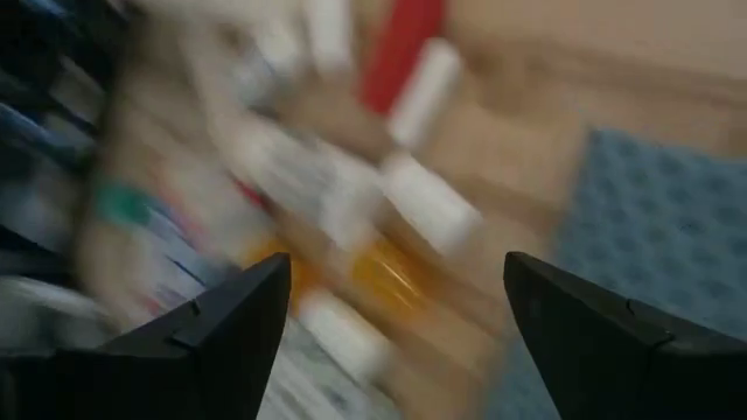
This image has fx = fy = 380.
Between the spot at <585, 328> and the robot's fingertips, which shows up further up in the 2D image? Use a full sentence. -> The robot's fingertips are further up in the 2D image.
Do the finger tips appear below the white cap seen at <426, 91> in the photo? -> Yes.
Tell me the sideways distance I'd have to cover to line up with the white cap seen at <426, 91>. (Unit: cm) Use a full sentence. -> Lining my fingers up with the white cap seen at <426, 91> takes a sideways move of 3.0 centimetres right.
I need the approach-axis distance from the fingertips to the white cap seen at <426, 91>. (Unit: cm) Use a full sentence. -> The approach-axis offset between the TCP and the white cap seen at <426, 91> is 19.8 centimetres.
